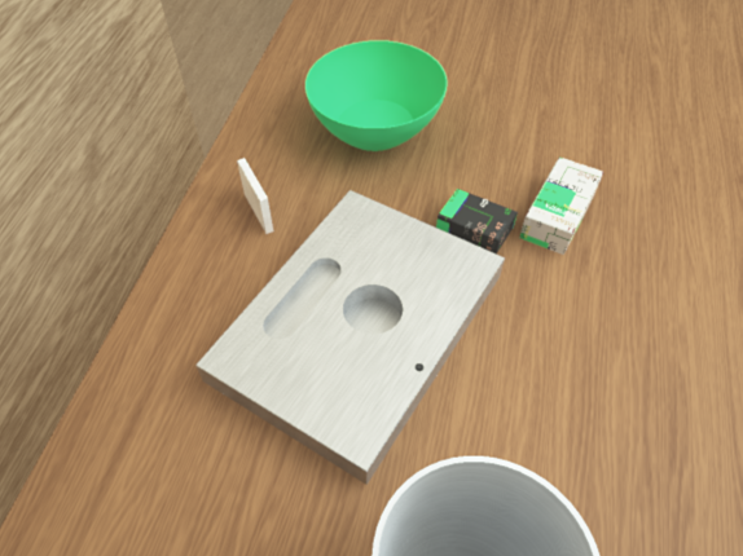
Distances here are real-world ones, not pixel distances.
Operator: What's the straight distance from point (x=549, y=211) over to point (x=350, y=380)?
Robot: 23 cm
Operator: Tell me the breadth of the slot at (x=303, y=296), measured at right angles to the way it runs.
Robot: 3 cm
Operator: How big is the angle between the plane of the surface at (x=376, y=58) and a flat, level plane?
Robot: 67°
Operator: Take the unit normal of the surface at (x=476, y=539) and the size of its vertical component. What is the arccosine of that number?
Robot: 78°
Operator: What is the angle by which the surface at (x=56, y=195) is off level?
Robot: 90°
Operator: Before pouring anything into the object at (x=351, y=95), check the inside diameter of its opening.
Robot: 13 cm
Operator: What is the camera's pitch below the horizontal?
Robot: 53°
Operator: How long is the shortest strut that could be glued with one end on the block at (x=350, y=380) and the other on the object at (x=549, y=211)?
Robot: 5 cm
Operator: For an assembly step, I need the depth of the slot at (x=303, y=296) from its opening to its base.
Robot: 1 cm
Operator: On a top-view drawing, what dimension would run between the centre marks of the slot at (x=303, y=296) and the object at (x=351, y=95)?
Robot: 24 cm
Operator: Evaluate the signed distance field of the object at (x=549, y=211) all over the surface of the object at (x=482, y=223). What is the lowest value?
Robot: 1 cm
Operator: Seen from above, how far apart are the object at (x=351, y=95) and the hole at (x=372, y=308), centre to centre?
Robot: 24 cm
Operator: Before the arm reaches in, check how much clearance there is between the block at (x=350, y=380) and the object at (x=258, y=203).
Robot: 5 cm
